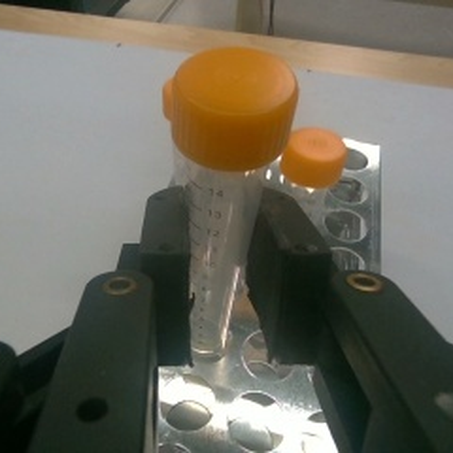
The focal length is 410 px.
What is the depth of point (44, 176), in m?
0.312
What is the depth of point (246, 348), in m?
0.145
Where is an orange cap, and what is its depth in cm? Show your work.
Pixel: (314, 155)
Edges: (304, 186), (323, 129)
Size in the image = √((323 - 304)² + (186 - 129)²) = 60 px
Actual size ≈ 2.1 cm
Distance = focal length × actual size / size in the image = 410 × 2.1 / 60 = 14.3 cm
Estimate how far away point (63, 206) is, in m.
0.292
